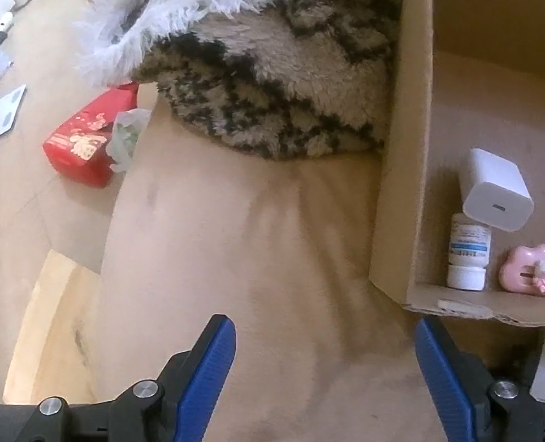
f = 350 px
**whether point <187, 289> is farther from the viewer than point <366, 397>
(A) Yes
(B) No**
A

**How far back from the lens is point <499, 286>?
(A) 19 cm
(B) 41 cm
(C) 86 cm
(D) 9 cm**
A

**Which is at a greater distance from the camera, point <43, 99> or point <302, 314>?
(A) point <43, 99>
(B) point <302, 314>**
A

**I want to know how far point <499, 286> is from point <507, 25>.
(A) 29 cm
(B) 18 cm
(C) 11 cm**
B

